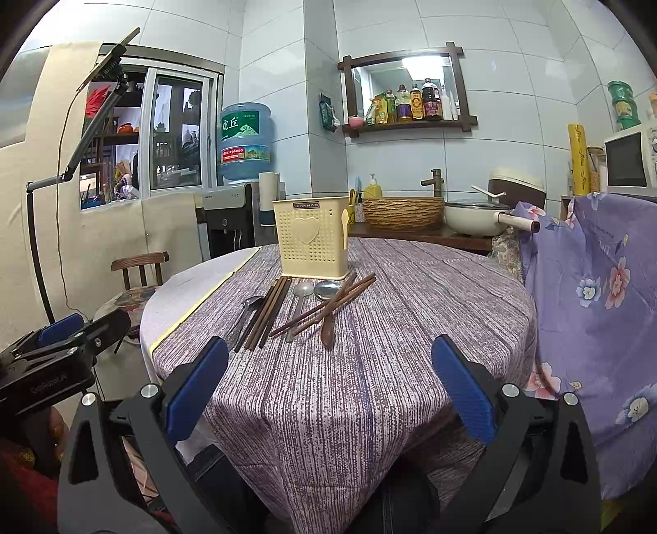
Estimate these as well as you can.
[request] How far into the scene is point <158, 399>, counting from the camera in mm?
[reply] 61mm
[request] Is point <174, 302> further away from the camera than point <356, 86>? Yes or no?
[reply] no
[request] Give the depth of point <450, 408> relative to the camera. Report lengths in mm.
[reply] 176mm
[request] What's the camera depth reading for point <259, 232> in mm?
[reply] 1097mm
